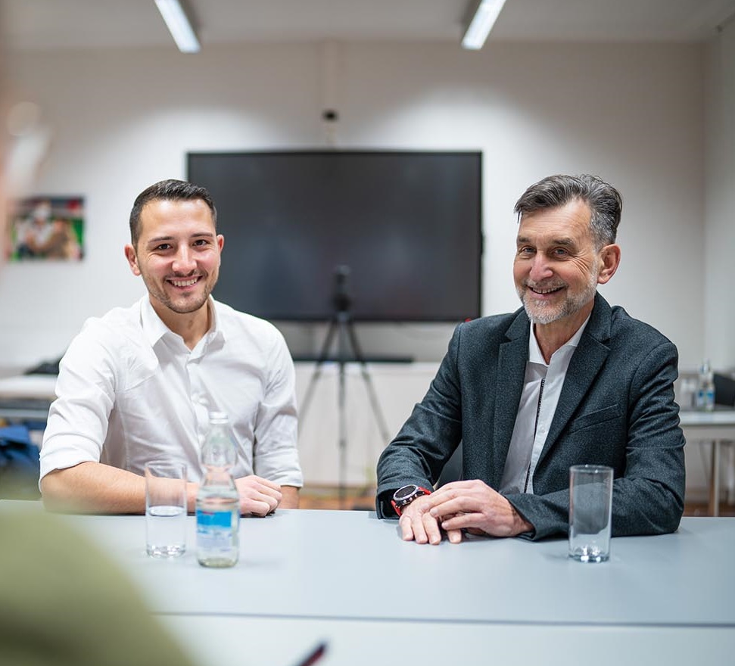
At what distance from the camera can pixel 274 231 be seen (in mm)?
5402

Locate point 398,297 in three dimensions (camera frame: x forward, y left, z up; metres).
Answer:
(5.39, -0.21, 0.24)

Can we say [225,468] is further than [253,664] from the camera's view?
Yes

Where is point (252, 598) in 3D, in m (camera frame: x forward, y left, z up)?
(1.18, 0.17, -0.39)

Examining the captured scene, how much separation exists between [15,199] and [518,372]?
170cm

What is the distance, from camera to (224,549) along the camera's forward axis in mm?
1311

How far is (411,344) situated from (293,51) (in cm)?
221

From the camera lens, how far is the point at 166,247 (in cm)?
211

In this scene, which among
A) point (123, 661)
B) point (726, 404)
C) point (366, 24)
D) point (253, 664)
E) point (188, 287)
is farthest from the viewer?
point (366, 24)

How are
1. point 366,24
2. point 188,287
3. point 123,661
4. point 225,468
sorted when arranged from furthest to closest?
point 366,24 → point 188,287 → point 225,468 → point 123,661

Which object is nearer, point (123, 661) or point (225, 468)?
point (123, 661)

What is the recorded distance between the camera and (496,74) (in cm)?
552

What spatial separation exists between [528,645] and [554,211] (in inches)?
43.4

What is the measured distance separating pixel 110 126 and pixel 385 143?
1950 millimetres

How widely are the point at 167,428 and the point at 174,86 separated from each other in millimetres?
4179

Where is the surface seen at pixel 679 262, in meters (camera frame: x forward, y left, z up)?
(5.53, -2.16, 0.49)

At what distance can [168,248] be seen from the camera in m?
2.10

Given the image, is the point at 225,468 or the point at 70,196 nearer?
the point at 225,468

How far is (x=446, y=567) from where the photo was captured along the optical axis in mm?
1338

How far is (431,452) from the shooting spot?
1.94 meters

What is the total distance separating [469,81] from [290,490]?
4137mm

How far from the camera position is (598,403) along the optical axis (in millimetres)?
1757

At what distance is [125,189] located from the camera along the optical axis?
5.64 m
